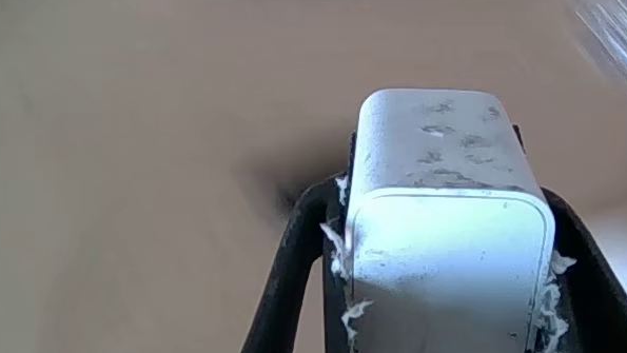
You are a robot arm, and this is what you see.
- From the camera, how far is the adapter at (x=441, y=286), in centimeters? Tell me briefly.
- The range from the camera to the adapter at (x=441, y=286) is 10.0 centimeters.
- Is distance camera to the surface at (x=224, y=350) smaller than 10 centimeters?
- Nope
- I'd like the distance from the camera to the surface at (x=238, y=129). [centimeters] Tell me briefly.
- The surface at (x=238, y=129) sits 31.6 centimeters from the camera.
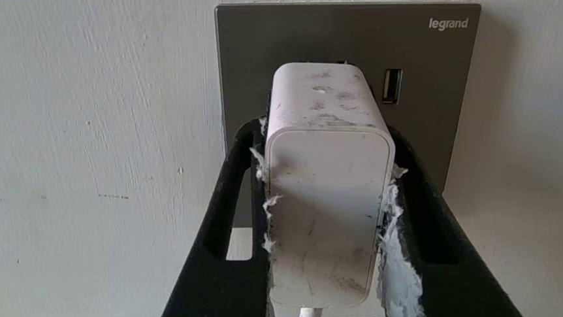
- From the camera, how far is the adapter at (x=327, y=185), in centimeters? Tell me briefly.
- The range from the camera to the adapter at (x=327, y=185) is 9.9 centimeters.
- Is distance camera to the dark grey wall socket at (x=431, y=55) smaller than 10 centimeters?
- Nope
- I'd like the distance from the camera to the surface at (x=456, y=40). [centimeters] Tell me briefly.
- The surface at (x=456, y=40) sits 14.1 centimeters from the camera.
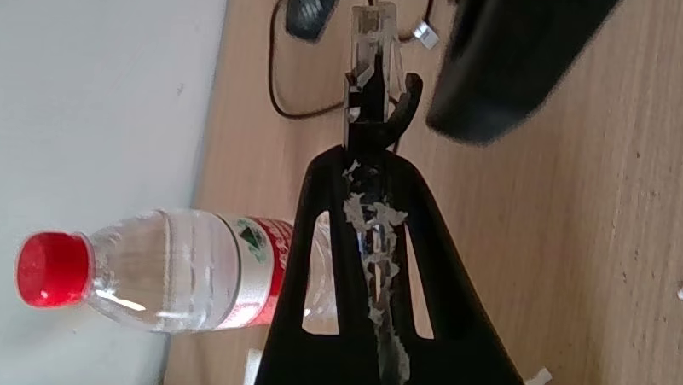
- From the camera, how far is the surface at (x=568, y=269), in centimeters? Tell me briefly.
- The range from the camera to the surface at (x=568, y=269) is 31.0 centimeters.
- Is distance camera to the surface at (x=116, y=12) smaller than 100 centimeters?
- Yep
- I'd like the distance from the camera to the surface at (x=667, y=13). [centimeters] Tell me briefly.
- The surface at (x=667, y=13) sits 29.4 centimeters from the camera.
